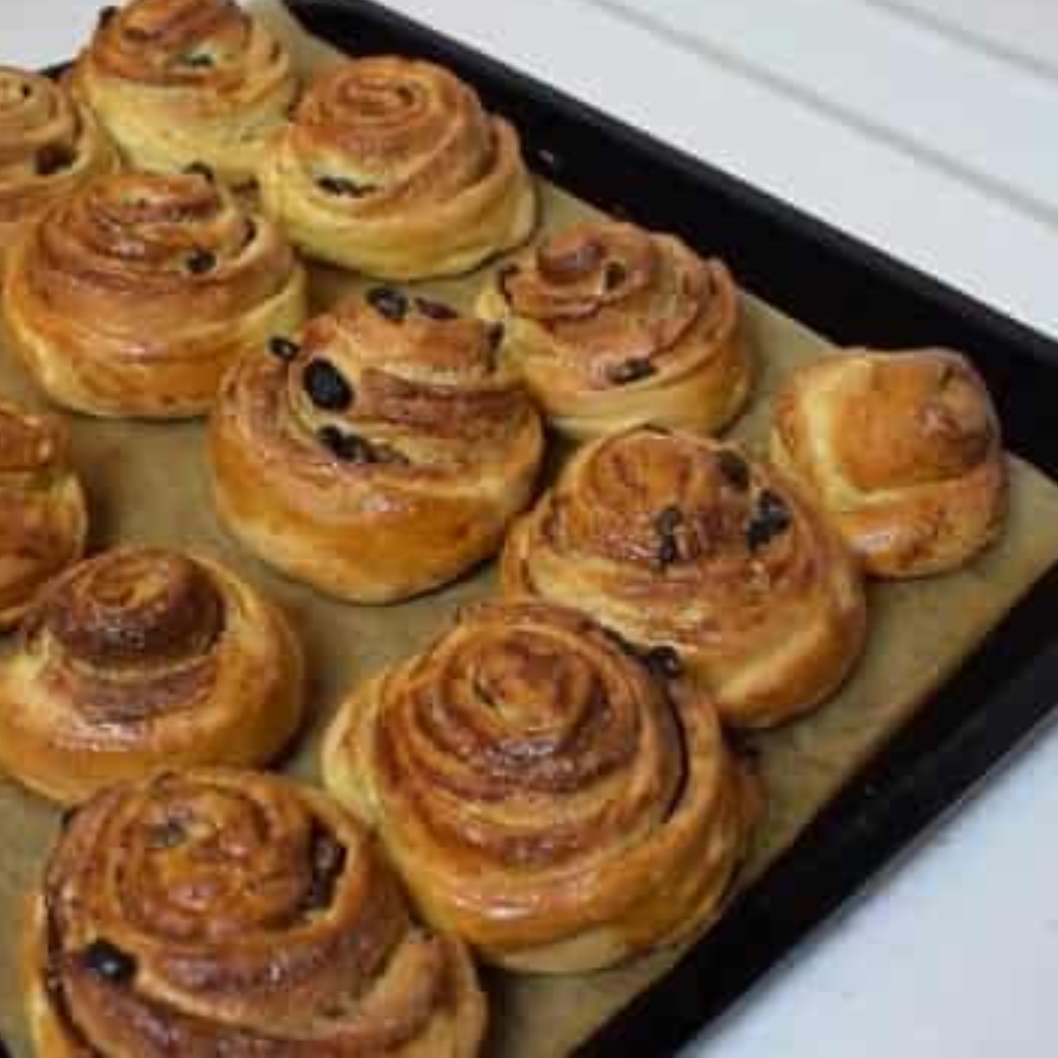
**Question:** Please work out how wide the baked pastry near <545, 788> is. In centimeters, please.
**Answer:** 9.8 centimeters

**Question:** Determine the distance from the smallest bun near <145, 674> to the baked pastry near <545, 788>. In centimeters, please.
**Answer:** 11.1 centimeters

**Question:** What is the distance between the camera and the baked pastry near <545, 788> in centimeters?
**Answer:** 56.7 centimeters

